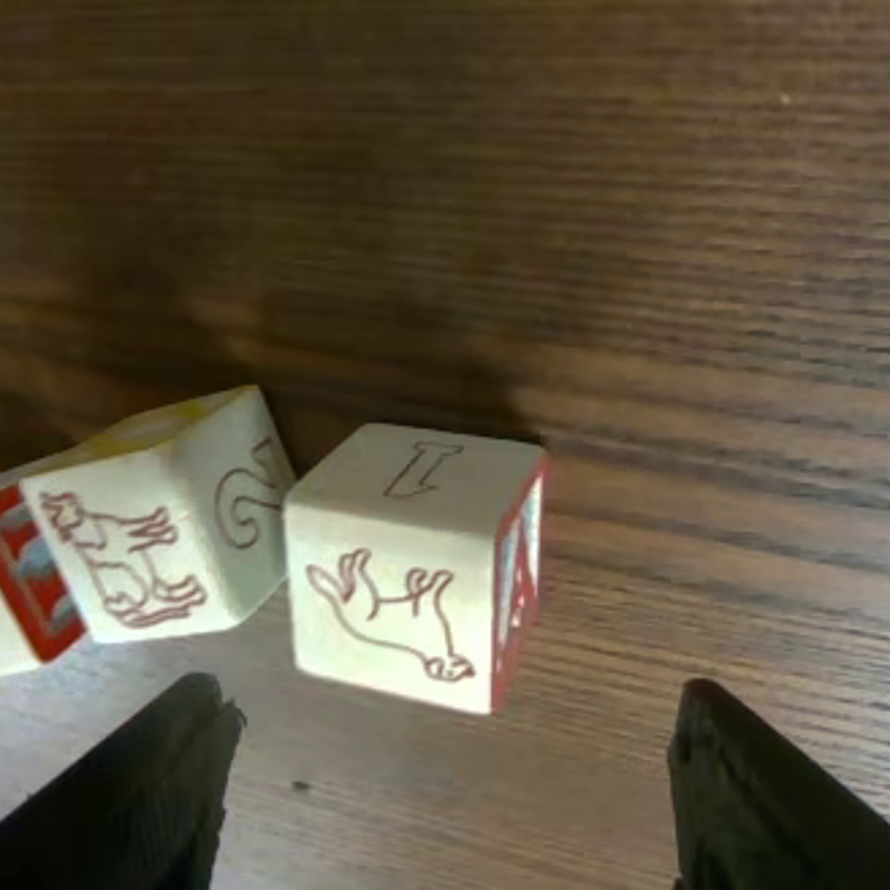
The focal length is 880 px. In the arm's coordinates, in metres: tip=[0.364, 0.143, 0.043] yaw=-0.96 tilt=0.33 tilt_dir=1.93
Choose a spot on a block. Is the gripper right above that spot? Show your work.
Block: pixel (413, 514)
Where the gripper would land: (498, 613)
Error right in the image ≈ -0.013 m
Error up in the image ≈ 0.011 m
Image right, in the arm's axes = (cos(yaw), sin(yaw)) = (cos(-0.96), sin(-0.96)) = (0.574, -0.819)
Image up, in the arm's axes = (-sin(yaw), cos(yaw)) = (0.819, 0.574)
Move = error right × image right + error up × image up = -0.013 × (0.574, -0.819) + 0.011 × (0.819, 0.574) = (0.002, 0.017) m
Goal = tip + move = (0.364, 0.143) + (0.002, 0.017) = (0.366, 0.160) m
Length of the move = √(0.002² + 0.017²) = 0.017 m
Lined up (within 0.02 m)? 0.017 < 0.02, so yes
